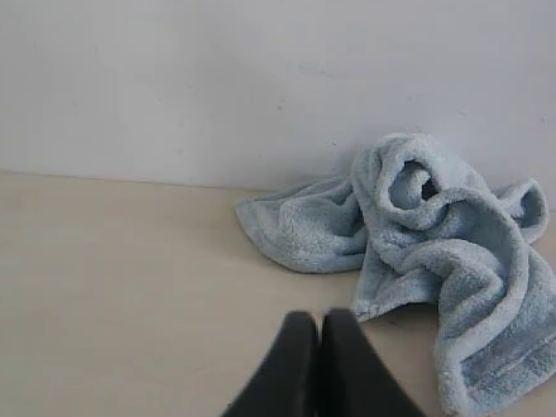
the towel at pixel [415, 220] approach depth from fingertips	38.2cm
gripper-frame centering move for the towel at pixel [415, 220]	Right by 8.3cm; down by 13.8cm
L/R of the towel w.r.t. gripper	Right
